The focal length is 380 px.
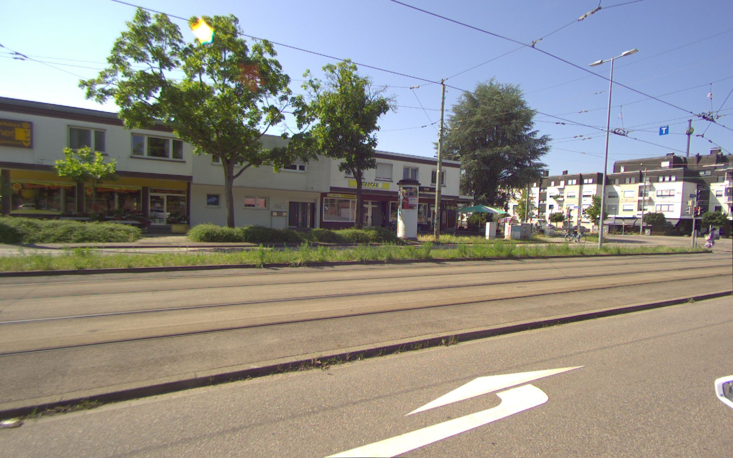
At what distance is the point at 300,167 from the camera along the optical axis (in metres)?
29.2

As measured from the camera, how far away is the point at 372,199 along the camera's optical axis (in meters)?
35.9

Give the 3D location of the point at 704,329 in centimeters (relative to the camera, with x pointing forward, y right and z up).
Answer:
(597, 533, -150)

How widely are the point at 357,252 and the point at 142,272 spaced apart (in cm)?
609

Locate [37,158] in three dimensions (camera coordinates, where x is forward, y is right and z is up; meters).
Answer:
(21.32, -18.79, 3.99)

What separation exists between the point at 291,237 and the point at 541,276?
14.0 metres

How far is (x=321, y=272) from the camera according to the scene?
9917 mm

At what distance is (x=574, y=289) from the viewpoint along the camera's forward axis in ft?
29.3

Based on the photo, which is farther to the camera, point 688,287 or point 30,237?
point 30,237

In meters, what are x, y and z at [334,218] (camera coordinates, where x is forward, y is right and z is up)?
(33.00, -3.05, 1.13)

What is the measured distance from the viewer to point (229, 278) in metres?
8.64

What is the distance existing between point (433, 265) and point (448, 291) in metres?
4.03

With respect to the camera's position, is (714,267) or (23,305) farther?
(714,267)

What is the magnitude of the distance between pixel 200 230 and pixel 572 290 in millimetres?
16730

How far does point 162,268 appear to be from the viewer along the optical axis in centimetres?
924

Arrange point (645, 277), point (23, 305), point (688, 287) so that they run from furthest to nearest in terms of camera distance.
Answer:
point (645, 277) → point (688, 287) → point (23, 305)

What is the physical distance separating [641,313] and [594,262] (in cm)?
913

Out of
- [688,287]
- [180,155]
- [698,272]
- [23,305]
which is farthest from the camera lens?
[180,155]

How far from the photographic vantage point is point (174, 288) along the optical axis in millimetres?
7223

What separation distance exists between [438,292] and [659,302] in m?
4.86

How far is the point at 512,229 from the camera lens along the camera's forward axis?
32.9 m

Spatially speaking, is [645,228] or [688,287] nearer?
[688,287]

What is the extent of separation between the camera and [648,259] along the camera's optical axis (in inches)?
684
